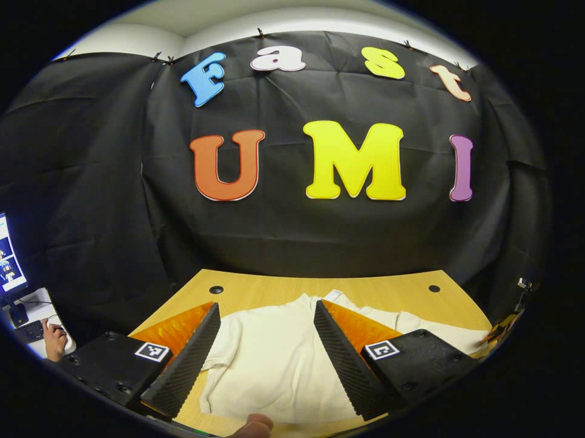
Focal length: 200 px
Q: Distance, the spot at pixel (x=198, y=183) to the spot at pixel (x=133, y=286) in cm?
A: Approximately 64.6 cm.
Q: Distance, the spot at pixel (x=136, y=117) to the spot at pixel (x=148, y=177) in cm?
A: Approximately 36.5 cm.
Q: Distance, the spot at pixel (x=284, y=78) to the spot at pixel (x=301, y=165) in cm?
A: Approximately 40.8 cm.
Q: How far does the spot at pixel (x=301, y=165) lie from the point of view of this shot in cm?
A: Approximately 62.0 cm.
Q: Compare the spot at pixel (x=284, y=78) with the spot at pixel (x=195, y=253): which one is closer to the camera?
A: The spot at pixel (x=284, y=78).
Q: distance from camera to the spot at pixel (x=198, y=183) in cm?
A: Approximately 69.0 cm.
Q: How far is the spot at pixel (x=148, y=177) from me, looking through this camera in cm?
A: Approximately 67.6 cm.
